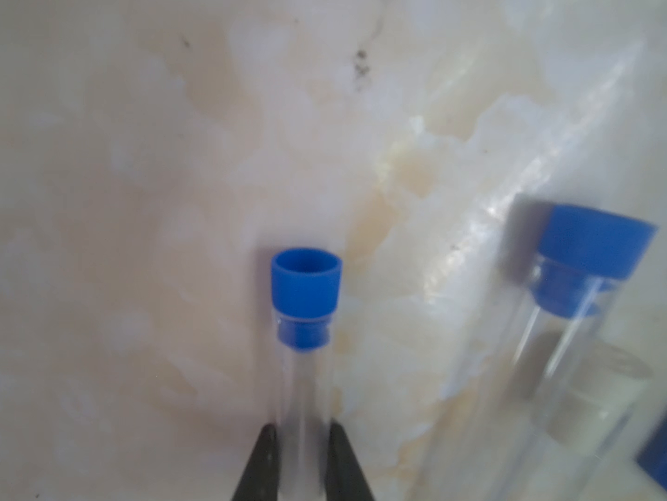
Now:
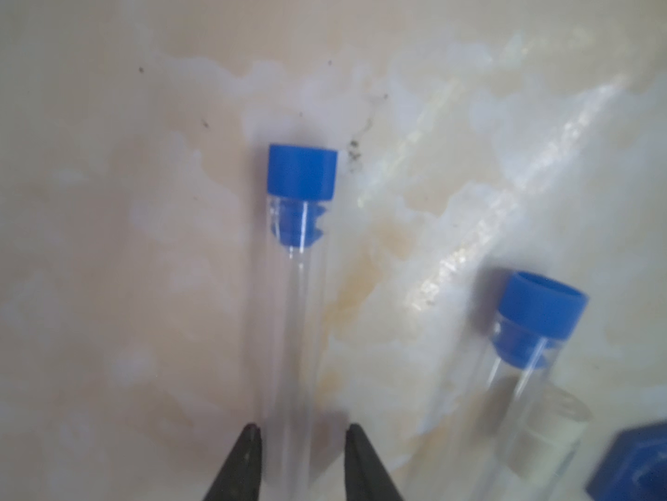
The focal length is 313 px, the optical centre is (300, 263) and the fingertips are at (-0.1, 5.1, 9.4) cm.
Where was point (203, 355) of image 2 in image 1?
[202, 316]
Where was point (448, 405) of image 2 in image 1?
[476, 367]
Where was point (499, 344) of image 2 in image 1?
[539, 290]
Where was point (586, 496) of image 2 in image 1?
[637, 467]
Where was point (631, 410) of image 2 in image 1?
out of view
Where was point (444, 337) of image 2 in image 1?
[471, 287]
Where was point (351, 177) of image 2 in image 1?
[358, 98]
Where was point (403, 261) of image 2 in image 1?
[422, 198]
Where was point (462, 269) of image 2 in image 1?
[494, 205]
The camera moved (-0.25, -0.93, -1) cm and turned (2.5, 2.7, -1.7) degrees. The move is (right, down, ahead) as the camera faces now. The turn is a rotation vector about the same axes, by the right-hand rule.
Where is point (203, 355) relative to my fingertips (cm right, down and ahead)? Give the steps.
Match in image 1: (202, 316)
Lens distortion: small, but non-square pixels can throw off triangulation
Depth by eye ≈ 9.5 cm
Right of the camera ≈ -2.9 cm
Down from the camera ≈ 2.6 cm
Offset = (right, down, depth) - fingertips = (-2.9, 2.6, 9.5) - (-0.1, 5.1, 9.4) = (-2.8, -2.5, 0.1) cm
Between the fingers? no
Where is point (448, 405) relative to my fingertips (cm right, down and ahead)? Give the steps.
Match in image 1: (476, 367)
Lens distortion: small, but non-square pixels can throw off triangulation
Depth by eye ≈ 9.4 cm
Right of the camera ≈ 4.5 cm
Down from the camera ≈ 4.0 cm
Offset = (right, down, depth) - fingertips = (4.5, 4.0, 9.4) - (-0.1, 5.1, 9.4) = (4.6, -1.1, 0.0) cm
Between the fingers? maybe
